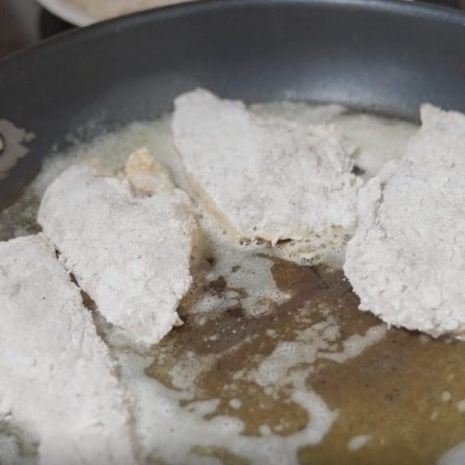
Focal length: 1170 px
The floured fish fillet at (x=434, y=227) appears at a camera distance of 43.6 centimeters.
